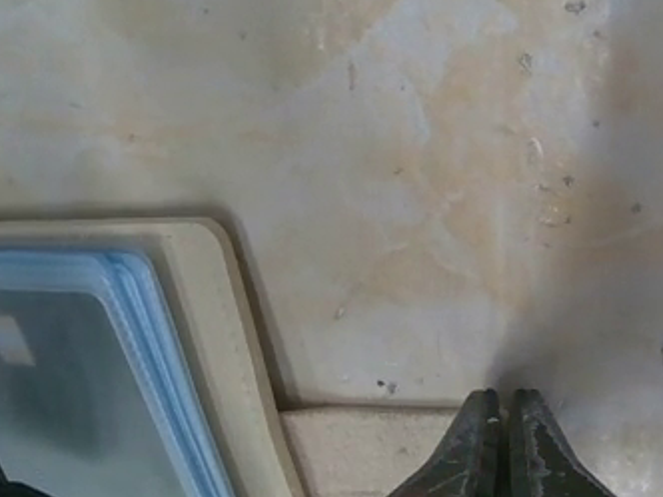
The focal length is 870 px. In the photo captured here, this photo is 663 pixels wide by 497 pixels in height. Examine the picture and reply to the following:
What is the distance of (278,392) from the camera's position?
0.172 metres

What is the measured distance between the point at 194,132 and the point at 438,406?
0.063 meters

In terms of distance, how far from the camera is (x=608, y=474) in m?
0.145

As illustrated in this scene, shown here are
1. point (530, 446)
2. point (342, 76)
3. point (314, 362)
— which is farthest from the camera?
point (314, 362)

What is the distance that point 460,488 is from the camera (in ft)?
0.314

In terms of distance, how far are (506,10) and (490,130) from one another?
1.8 centimetres

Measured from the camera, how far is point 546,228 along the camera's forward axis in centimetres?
12.9

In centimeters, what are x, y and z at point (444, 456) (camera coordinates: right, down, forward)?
(1.4, 2.6, 10.7)

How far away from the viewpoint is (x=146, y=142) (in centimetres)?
15.8

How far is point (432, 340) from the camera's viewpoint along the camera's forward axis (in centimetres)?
14.9

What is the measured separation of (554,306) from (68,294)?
0.288ft

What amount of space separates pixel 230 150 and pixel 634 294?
0.229ft

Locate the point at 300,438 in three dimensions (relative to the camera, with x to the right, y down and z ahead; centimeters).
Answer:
(-0.5, 3.7, 17.2)

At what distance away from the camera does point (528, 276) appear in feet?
0.440

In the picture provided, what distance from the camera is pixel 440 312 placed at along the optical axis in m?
0.145

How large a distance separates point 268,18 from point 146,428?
0.084 m

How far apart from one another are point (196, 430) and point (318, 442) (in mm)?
22

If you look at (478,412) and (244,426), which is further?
(244,426)

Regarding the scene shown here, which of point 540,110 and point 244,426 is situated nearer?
point 540,110

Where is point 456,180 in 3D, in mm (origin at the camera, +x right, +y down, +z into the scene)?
(19, -10, 133)

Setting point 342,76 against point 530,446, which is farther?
point 342,76

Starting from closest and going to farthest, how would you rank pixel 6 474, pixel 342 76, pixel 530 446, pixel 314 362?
pixel 530 446 → pixel 342 76 → pixel 314 362 → pixel 6 474

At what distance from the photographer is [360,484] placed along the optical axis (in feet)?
0.561
